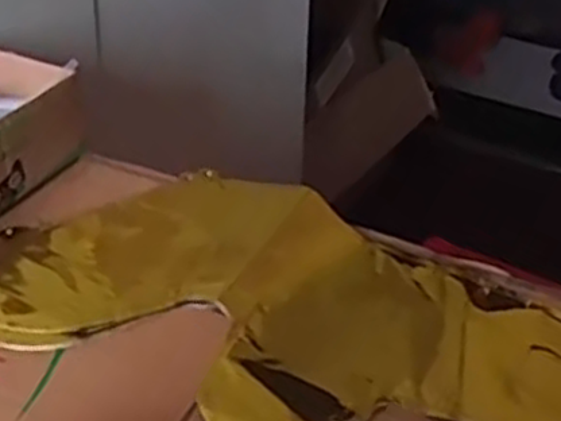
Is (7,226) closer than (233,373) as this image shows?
No

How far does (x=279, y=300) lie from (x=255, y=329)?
0.03 metres

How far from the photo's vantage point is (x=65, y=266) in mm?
619

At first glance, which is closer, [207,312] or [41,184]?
[207,312]

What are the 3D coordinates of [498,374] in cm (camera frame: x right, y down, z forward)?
(12.7, 9.5, 55.5)

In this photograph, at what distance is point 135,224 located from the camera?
67.3 cm

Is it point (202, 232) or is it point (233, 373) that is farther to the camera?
point (202, 232)

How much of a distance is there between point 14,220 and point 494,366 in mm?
356

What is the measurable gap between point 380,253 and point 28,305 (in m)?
0.23

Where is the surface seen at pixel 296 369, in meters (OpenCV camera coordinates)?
(0.009, 0.088, 0.533)

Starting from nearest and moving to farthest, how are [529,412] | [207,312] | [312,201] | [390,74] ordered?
[529,412], [207,312], [312,201], [390,74]

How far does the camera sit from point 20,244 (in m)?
0.64

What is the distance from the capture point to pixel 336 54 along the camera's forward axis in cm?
207.3

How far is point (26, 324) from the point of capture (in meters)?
0.57

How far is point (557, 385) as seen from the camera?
1.796 feet

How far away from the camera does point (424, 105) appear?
7.500ft

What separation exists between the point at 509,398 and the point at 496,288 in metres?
0.10

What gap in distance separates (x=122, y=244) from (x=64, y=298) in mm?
70

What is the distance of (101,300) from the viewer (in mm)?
597

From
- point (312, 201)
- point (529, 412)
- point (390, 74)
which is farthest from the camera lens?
point (390, 74)

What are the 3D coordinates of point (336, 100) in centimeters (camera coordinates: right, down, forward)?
(13.0, -25.7, 218.0)

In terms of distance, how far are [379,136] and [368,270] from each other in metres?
1.70

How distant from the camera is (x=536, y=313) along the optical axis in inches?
23.56
